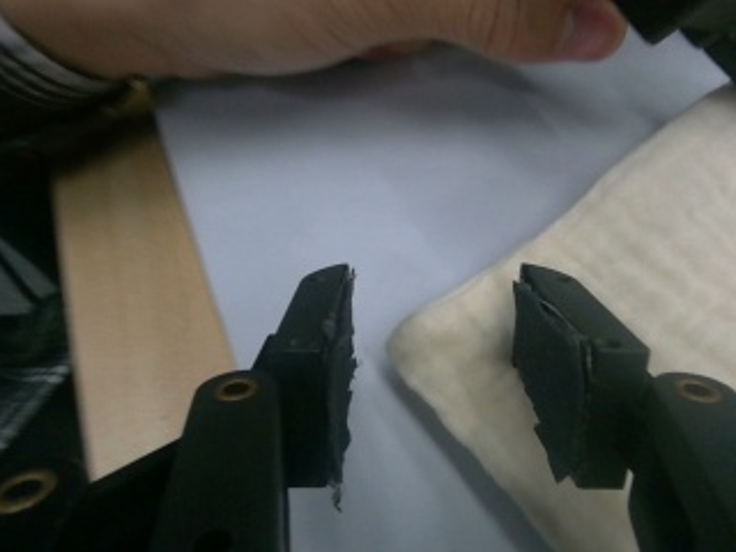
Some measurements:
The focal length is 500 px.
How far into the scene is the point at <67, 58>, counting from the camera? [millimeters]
138

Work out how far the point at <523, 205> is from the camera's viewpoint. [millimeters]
131

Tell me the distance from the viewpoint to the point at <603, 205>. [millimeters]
104

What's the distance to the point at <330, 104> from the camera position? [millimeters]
160

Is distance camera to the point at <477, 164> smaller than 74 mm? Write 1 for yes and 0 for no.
0

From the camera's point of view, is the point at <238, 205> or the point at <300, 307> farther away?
point at <238, 205>

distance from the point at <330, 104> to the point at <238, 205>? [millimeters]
45

